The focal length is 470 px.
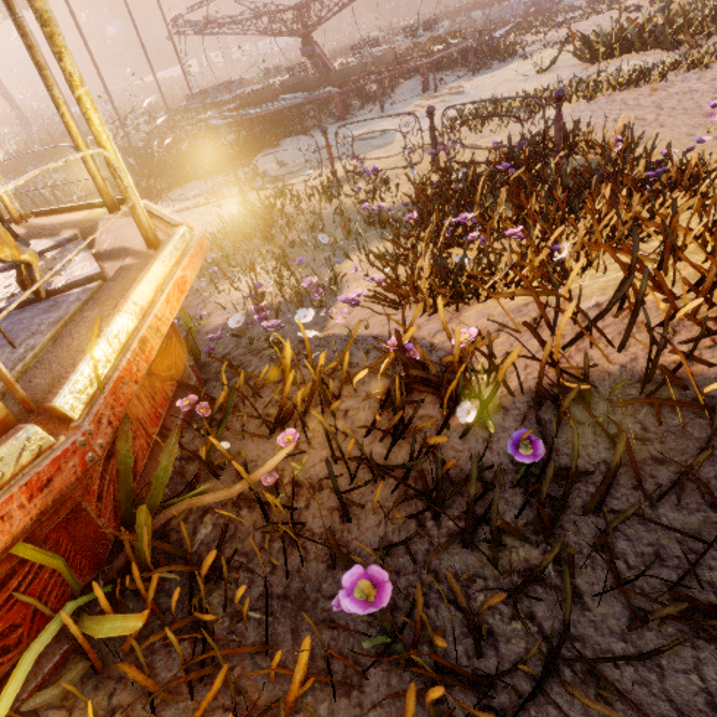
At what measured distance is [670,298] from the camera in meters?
2.59

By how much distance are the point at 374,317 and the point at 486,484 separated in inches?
102

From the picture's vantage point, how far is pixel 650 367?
2.38 metres

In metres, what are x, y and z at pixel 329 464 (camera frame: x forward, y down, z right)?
(2.10, 0.48, -0.14)

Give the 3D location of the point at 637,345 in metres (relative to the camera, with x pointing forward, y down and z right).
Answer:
(2.53, -0.06, 1.40)

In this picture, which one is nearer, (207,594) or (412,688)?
(412,688)

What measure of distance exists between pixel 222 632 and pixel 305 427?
1.27m

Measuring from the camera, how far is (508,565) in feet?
6.18

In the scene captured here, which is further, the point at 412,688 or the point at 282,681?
the point at 282,681

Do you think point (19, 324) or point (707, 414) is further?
point (19, 324)

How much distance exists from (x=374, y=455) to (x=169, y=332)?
5.93 feet

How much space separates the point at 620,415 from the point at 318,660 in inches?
66.5

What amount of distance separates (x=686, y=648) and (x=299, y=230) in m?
7.03

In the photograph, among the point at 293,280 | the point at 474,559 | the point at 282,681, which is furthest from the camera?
the point at 293,280

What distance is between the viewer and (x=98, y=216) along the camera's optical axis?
4.63 meters

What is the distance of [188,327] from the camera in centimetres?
401

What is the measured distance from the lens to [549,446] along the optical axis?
2054 millimetres

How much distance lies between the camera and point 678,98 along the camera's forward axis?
813 centimetres

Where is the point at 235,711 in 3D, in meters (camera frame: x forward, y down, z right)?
(1.53, 1.22, -0.43)

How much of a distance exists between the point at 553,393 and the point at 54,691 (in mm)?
2499

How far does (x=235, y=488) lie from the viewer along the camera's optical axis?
2.35 meters

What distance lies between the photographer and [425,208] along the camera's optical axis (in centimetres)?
599

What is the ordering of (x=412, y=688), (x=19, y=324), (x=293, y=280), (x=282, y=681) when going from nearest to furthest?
1. (x=412, y=688)
2. (x=282, y=681)
3. (x=19, y=324)
4. (x=293, y=280)
